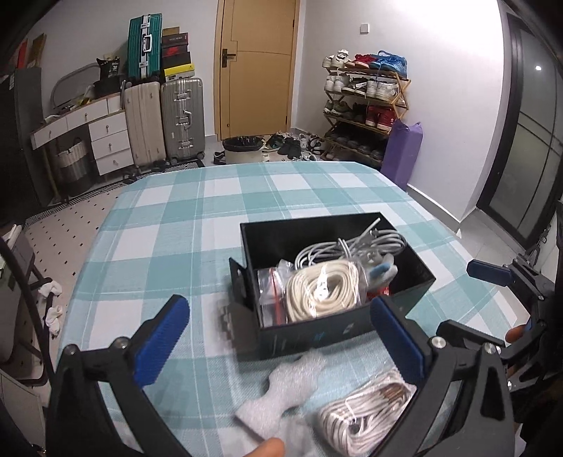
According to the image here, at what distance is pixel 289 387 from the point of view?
5.56 inches

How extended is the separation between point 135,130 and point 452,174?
2335mm

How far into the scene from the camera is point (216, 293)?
23.5cm

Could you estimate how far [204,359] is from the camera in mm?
173

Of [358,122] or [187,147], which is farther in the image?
[187,147]

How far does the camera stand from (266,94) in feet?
6.808

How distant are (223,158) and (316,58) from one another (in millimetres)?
1539

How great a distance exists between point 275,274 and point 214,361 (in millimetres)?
107

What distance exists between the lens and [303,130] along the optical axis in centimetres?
236.3

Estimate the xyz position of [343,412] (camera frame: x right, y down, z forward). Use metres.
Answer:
(0.051, 0.144, 0.123)

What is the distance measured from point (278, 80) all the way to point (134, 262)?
8.251ft

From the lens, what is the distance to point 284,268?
237 mm

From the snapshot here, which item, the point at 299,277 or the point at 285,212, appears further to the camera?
the point at 285,212

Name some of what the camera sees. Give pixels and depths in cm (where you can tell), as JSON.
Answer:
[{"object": "purple bag", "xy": [401, 150], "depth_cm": 112.0}, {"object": "bagged cream cable coil", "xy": [322, 291]}, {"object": "bin", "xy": [243, 149], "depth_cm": 113.7}, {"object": "bagged white cable coil", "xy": [366, 418]}, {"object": "shoe rack", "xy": [366, 102]}, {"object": "black open box", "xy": [299, 337], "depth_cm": 15.6}]

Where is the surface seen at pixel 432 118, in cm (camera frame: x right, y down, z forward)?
(102.2, -76.4, 101.8)

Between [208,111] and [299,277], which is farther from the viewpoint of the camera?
[208,111]

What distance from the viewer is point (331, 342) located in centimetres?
18.9

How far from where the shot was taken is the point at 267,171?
0.506 meters
